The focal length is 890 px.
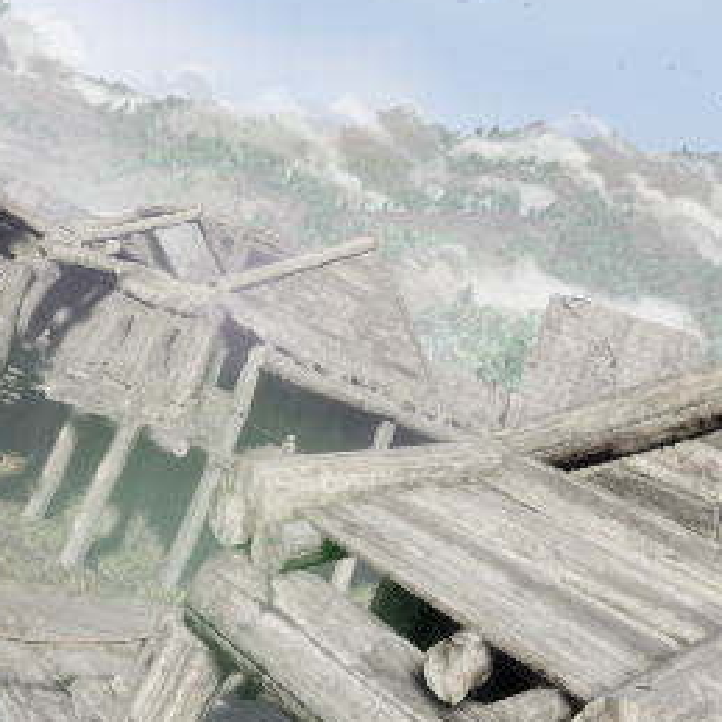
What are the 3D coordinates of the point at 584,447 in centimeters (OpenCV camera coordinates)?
(155, 54, 660)

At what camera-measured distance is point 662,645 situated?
4.51 meters

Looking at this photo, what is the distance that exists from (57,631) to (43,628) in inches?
8.9

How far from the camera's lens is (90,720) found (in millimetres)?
8006

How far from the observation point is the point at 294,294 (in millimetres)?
23069

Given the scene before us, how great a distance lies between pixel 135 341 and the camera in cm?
2297

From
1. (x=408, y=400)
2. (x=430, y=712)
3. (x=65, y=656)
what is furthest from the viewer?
(x=408, y=400)

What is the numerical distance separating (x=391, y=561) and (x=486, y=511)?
3.93 feet

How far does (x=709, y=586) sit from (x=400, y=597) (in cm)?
203

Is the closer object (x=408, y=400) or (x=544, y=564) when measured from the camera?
(x=544, y=564)

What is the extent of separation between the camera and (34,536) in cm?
1815

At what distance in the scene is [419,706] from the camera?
424 cm

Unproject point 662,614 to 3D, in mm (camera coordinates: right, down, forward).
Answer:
(1461, 1173, 4782)

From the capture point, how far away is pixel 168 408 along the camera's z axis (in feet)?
67.9

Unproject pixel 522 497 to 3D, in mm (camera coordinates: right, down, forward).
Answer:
(1046, 823, 6208)

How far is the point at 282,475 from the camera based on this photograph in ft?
16.6

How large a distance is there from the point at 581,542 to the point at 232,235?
41.6 m

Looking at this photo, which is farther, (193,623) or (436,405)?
(436,405)

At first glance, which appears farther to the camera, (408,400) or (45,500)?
(408,400)

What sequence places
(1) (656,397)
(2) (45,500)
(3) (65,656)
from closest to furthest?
(1) (656,397) < (3) (65,656) < (2) (45,500)

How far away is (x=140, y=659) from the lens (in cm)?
817

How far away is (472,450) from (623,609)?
1.86 m

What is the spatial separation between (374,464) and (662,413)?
2044 millimetres
